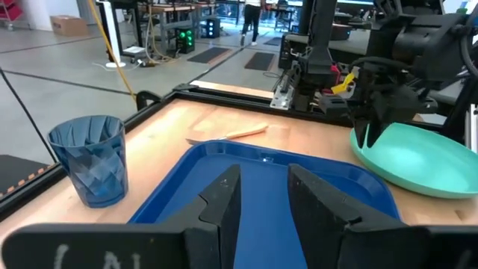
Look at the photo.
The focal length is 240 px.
From the hand's current position, the blue cup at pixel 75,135 is to the left.
In the pointing direction, the distance still to close between the jaws and the blue cup is 0.222 m.
In the gripper's frame, the tray at pixel 267,249's up/down displacement from the approach line is 0.186 m down.
